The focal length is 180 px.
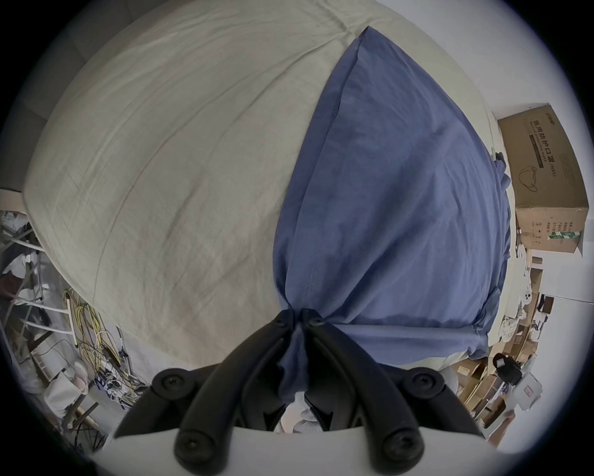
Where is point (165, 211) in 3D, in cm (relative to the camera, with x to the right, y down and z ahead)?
(-10.0, -2.0, 10.9)

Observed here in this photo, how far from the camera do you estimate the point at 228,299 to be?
123mm

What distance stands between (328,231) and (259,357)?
0.100 meters

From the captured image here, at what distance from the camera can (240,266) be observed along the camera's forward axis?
4.94 inches

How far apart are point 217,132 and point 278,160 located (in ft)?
0.182

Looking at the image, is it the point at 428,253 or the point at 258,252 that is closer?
the point at 258,252

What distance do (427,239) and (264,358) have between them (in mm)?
188

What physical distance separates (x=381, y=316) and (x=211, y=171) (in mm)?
196

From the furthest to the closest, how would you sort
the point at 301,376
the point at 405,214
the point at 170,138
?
1. the point at 405,214
2. the point at 170,138
3. the point at 301,376

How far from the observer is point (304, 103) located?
0.132 meters

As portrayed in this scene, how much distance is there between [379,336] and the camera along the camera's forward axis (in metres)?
0.148

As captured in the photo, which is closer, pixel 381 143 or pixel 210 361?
pixel 210 361

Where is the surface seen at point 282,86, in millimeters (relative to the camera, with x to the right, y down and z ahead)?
(-13, -142, 124)

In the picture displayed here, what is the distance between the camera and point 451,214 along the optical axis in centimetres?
17.2

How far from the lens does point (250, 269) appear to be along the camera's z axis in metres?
0.127

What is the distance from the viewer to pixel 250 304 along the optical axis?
126 millimetres

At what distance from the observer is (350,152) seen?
14.2cm

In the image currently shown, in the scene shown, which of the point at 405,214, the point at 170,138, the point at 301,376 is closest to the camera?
the point at 301,376

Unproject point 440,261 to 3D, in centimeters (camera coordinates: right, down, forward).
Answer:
(17.5, 2.8, 16.8)

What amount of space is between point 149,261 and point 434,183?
29.2 cm

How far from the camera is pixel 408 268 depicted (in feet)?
0.506

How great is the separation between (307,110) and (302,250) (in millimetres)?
125

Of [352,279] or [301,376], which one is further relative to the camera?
[352,279]
